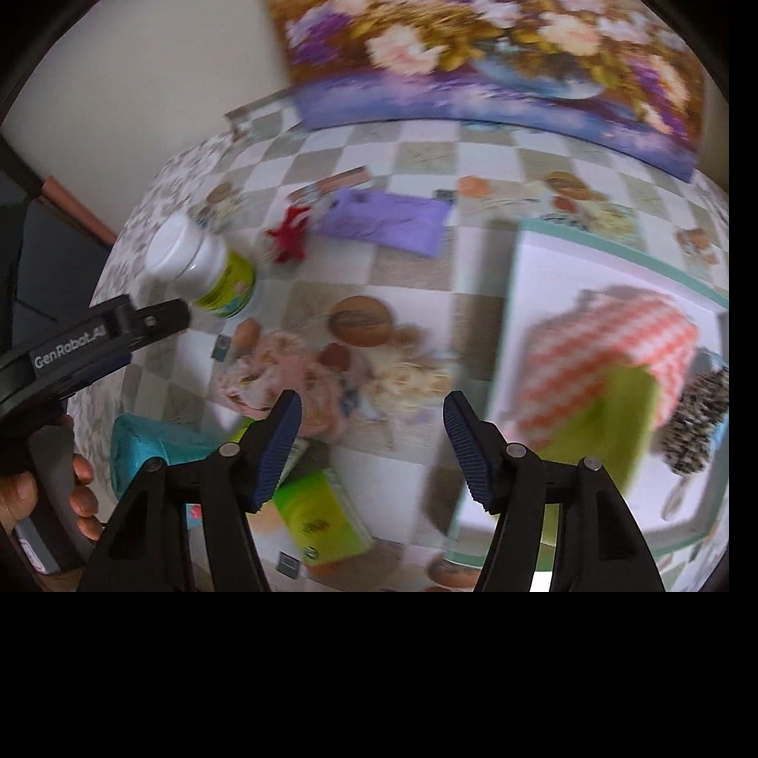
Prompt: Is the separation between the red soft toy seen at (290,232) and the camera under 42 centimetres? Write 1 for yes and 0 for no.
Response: 1

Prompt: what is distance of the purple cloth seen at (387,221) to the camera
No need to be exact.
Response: 22 centimetres

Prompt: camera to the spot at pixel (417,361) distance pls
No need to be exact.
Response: 19 centimetres

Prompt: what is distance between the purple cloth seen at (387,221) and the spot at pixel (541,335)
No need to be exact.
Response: 15 centimetres

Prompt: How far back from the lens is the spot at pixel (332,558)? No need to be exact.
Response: 13 centimetres

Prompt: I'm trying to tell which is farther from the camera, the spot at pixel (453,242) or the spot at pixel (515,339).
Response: The spot at pixel (453,242)

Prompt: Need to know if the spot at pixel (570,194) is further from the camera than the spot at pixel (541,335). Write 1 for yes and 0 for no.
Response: 1

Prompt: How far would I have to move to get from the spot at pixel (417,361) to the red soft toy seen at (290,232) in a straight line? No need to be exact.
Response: 15 centimetres

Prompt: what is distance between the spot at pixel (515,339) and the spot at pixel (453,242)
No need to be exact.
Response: 9 centimetres

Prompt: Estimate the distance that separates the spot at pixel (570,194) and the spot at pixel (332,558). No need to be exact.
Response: 36 centimetres

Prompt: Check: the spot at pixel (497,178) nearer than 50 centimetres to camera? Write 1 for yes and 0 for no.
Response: 1

